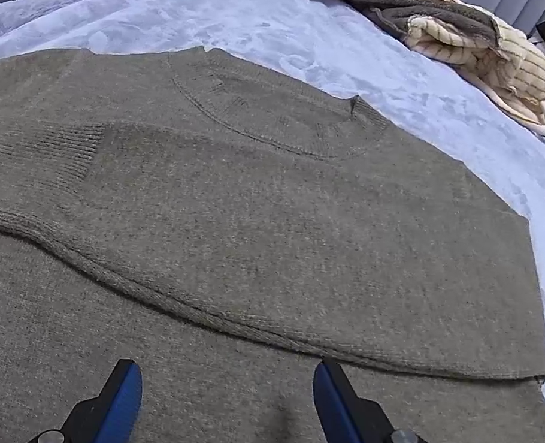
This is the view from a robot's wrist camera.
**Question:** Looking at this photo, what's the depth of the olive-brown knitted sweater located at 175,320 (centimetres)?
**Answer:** 14.8 centimetres

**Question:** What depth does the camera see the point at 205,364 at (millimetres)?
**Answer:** 140 millimetres

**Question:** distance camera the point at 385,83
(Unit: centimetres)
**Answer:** 34.6 centimetres

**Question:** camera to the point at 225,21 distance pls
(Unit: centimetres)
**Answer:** 33.1 centimetres

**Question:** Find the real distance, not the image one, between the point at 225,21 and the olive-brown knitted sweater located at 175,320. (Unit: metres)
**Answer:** 0.305 metres

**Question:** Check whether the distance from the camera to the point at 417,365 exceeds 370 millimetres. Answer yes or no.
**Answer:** no

